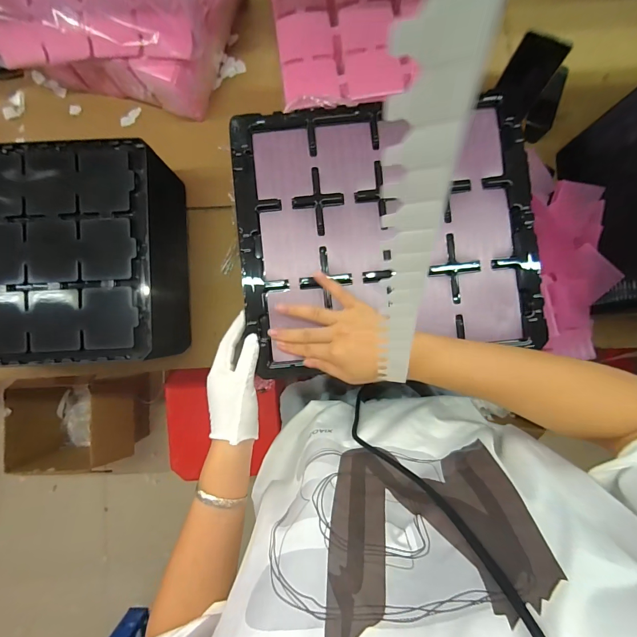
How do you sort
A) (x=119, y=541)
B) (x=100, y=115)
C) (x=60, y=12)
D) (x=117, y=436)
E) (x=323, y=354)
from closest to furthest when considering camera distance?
(x=323, y=354) → (x=60, y=12) → (x=100, y=115) → (x=117, y=436) → (x=119, y=541)

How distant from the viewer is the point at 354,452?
35.4 centimetres

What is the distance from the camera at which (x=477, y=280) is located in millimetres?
431

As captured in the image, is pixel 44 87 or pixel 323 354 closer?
pixel 323 354

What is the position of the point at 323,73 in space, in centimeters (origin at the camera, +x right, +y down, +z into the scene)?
(0.9, -42.2, 57.9)

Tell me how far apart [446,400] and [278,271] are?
0.919 ft

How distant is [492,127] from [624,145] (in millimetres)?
330

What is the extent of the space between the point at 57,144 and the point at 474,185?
0.636m

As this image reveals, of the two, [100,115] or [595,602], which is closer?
[595,602]

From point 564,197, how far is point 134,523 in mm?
1923

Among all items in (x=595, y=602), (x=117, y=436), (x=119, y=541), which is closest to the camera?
(x=595, y=602)

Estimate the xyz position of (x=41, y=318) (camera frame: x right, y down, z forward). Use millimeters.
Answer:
(-433, 0, 524)

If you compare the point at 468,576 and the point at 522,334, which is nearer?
the point at 468,576

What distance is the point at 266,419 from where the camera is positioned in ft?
2.781

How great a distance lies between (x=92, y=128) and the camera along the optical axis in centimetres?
71.5

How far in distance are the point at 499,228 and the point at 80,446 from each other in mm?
1581

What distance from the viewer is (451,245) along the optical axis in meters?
0.433

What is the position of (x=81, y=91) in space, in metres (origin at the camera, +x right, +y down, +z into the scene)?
(-0.513, -0.492, 0.726)

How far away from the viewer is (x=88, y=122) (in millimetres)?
717

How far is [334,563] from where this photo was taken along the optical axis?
0.739 ft

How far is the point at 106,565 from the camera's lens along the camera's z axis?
1476 millimetres

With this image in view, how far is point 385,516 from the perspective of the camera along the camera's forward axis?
261 mm

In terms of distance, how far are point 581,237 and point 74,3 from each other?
94.8 centimetres
